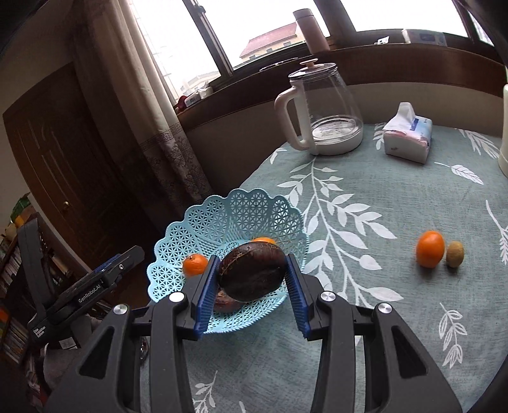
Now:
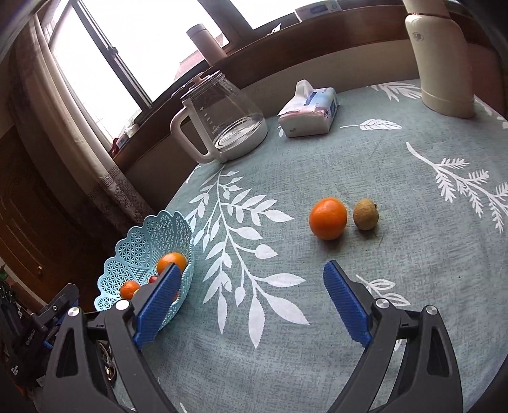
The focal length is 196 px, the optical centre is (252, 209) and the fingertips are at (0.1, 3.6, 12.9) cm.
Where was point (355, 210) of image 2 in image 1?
[450, 248]
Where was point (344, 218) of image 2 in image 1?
[442, 252]
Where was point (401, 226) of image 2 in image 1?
[473, 272]
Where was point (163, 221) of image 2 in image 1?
[254, 199]
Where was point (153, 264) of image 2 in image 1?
[227, 241]
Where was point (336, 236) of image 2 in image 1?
[433, 266]
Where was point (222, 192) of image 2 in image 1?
[319, 187]
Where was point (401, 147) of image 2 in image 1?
[482, 203]
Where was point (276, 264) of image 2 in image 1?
[379, 277]
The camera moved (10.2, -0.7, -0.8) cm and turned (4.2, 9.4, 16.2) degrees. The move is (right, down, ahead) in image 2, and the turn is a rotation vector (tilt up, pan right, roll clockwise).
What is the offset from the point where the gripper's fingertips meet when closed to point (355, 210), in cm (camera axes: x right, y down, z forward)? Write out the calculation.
In image 1: (450, 248)
Lens distortion: too large to triangulate
Depth by eye ~ 16.6 cm
Right of the camera ~ 9.7 cm
Down from the camera ~ 0.0 cm
Offset = (right, down, depth) - fingertips = (9.7, 0.0, 16.6) - (0.1, 3.6, 12.9) = (9.6, -3.6, 3.7) cm
Would the fingertips close on that exact spot? no
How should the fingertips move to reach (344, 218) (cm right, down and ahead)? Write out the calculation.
In image 1: (442, 252)
Lens distortion: too large to triangulate
Depth by eye ~ 16.8 cm
Right of the camera ~ 8.6 cm
Down from the camera ~ 0.8 cm
Offset = (right, down, depth) - fingertips = (8.6, 0.8, 16.8) - (0.1, 3.6, 12.9) = (8.5, -2.8, 3.9) cm
Would the fingertips close on that exact spot? no
